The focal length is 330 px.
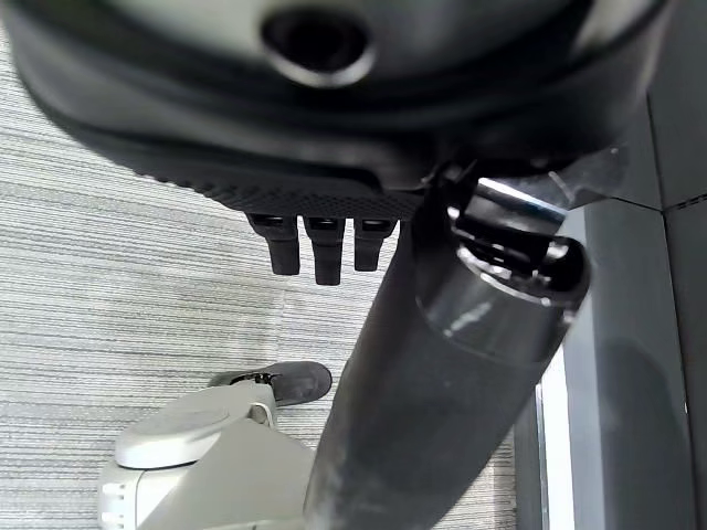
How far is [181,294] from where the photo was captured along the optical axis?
0.535 metres

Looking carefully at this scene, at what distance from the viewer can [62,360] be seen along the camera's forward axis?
475mm

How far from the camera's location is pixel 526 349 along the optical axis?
6.3 cm

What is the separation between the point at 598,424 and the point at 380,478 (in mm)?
616

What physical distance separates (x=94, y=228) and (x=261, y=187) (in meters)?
0.595

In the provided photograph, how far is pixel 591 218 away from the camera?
60.2 cm

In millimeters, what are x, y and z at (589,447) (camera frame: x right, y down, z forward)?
(356, 275, 540)

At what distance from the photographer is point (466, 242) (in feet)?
0.209

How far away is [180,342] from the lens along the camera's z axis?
1.722 feet

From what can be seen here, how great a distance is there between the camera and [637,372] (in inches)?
22.96

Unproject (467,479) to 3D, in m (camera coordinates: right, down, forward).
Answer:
(0.026, 0.054, 0.089)

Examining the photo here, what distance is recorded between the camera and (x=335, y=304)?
61.2 centimetres

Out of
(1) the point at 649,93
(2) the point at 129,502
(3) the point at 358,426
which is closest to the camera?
(3) the point at 358,426

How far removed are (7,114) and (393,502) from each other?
2.505 feet

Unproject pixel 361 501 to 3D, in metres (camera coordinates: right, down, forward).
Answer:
(-0.002, 0.063, 0.094)

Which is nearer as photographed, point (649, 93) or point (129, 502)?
point (129, 502)

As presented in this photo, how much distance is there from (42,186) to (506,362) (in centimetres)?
69.6

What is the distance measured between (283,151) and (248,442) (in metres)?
0.201

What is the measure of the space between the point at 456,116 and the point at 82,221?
0.645 meters

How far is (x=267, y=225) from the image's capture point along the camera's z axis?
11.3cm

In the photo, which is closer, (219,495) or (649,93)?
(219,495)

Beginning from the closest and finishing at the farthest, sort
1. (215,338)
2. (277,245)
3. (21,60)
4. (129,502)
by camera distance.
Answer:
1. (21,60)
2. (277,245)
3. (129,502)
4. (215,338)

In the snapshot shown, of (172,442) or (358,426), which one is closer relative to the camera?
(358,426)
